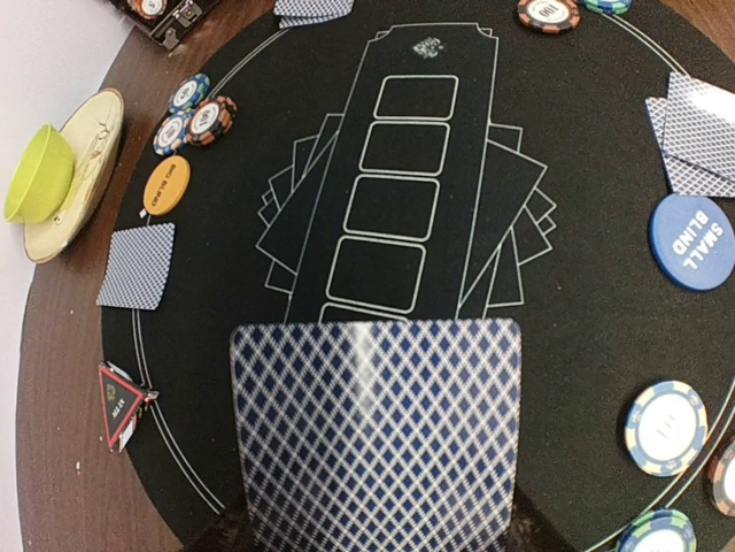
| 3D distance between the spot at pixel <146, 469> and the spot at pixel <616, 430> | 27.6 centimetres |
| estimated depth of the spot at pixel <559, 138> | 17.2 centimetres |
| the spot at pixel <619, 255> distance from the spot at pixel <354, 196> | 13.6 centimetres |
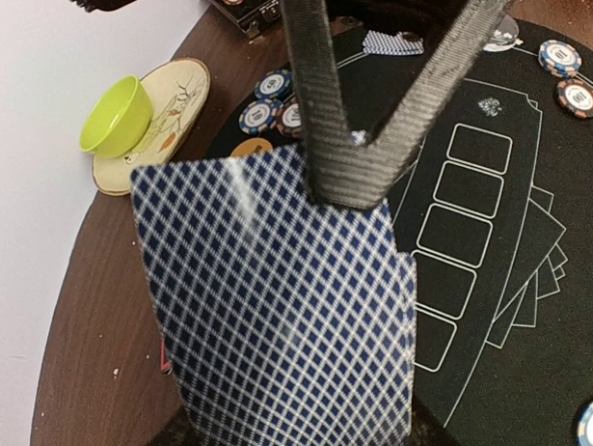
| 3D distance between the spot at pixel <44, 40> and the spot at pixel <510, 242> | 52.3 centimetres |
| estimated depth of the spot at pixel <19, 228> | 31.0 centimetres |
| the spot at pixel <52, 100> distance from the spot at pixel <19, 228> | 16.7 centimetres |
